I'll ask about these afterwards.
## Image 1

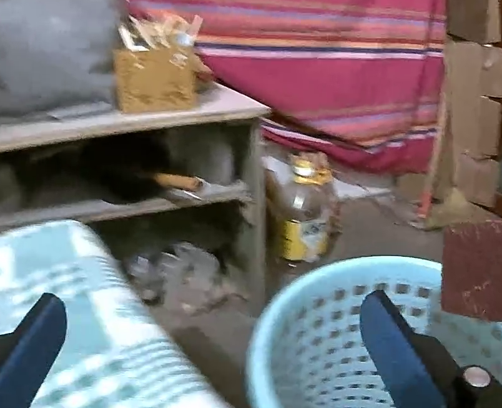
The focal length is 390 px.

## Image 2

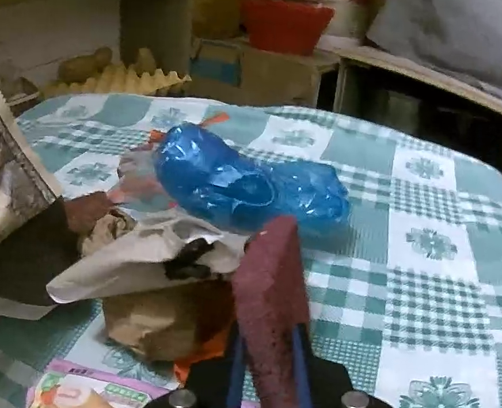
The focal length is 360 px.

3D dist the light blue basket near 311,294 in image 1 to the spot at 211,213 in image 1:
76.1 cm
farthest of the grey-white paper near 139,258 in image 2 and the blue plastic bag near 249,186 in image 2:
the blue plastic bag
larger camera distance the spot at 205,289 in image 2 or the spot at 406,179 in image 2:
the spot at 406,179 in image 2
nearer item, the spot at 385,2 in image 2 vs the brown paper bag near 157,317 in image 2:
the brown paper bag near 157,317 in image 2
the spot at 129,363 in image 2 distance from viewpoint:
16.2 cm
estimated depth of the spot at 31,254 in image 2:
16.3 cm
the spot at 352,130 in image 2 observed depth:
42.5 cm
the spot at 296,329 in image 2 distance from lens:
11.3 cm
